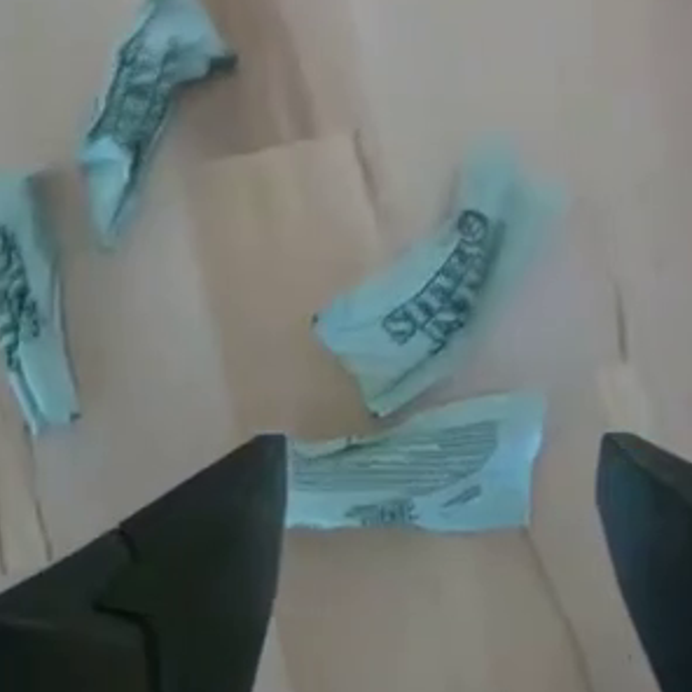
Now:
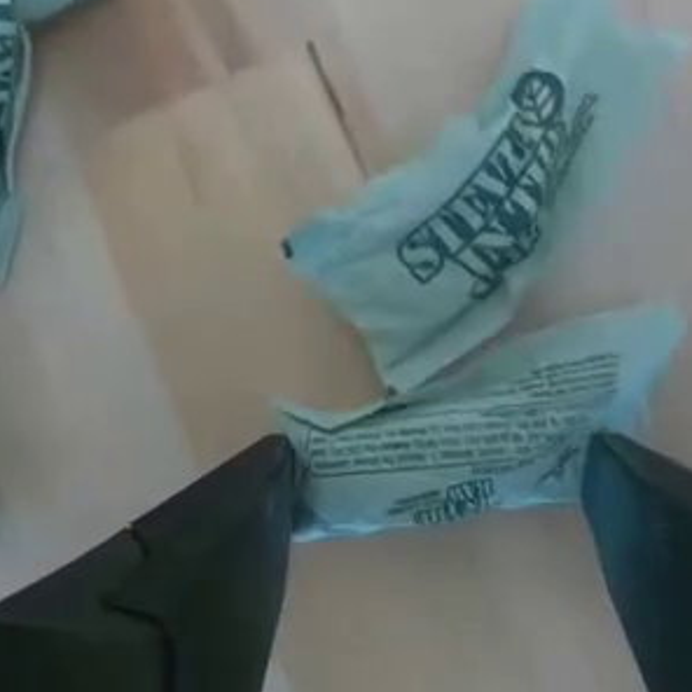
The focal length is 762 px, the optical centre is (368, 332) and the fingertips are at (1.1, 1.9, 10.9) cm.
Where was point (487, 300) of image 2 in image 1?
[438, 354]
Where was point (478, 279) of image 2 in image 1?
[434, 341]
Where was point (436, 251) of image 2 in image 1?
[408, 323]
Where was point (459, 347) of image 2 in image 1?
[419, 385]
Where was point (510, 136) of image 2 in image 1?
[458, 253]
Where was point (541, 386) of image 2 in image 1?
[448, 440]
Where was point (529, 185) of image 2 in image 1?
[468, 282]
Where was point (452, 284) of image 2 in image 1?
[417, 344]
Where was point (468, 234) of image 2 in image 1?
[430, 313]
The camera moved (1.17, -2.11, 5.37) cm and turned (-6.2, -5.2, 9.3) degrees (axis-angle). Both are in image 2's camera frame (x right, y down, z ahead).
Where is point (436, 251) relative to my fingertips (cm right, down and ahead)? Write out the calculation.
In image 1: (408, 323)
Lens distortion: small
Without the rotation = (408, 323) rotated by (6.2, 5.2, -9.3) degrees = (469, 228)
Shift in x = 469 - 436 = 33 px
Pixels from centre = 469 - 368 = 101 px
Depth = (focal length × move right - pixels from centre × move ahead) / shift = (762 × 1.17 - 101 × 5.37) / 33 = (891.54 - 542.37) / 33 = 349.17 / 33 = 10.6 cm
Right of the camera = (x - centre x) × depth / focal length = (436 - 368) × 10.6 / 762 = 0.9 cm
Down from the camera = (y - centre y) × depth / focal length = (251 - 332) × 10.6 / 762 = -1.1 cm
From the fingertips = (right, down, depth) - fingertips = (0.9, -1.1, 10.6) - (1.1, 1.9, 10.9) = (-0.2, -3.0, -0.3) cm
If I closed now, would that point be between the fingertips? no
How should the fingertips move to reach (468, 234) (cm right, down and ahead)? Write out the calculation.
In image 1: (430, 313)
Lens distortion: small
Without the rotation = (430, 313) rotated by (6.2, 5.2, -9.3) degrees = (490, 214)
Shift in x = 490 - 468 = 22 px
Pixels from centre = 490 - 368 = 122 px
Depth = (focal length × move right - pixels from centre × move ahead) / shift = (762 × 1.17 - 122 × 5.37) / 22 = (891.54 - 655.14) / 22 = 236.4 / 22 = 10.7 cm
Right of the camera = (x - centre x) × depth / focal length = (468 - 368) × 10.7 / 762 = 1.4 cm
Down from the camera = (y - centre y) × depth / focal length = (234 - 332) × 10.7 / 762 = -1.4 cm
From the fingertips = (right, down, depth) - fingertips = (1.4, -1.4, 10.7) - (1.1, 1.9, 10.9) = (0.3, -3.3, -0.2) cm
If I closed now, would that point be between the fingertips? no
